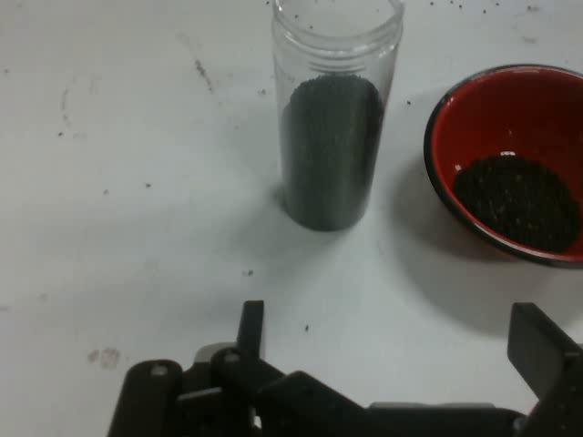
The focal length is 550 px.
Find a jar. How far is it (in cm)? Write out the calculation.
Pixel: (335, 119)
Edges: (278, 116), (383, 116)
Span in the image = 383 − 278 = 105 px
Actual span ≈ 5.8 cm
Depth = focal length × actual span / span in the image = 550 × 5.8 / 105 = 30.4 cm
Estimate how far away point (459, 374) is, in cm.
34.3
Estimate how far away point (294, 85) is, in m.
0.276
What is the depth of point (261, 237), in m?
0.393
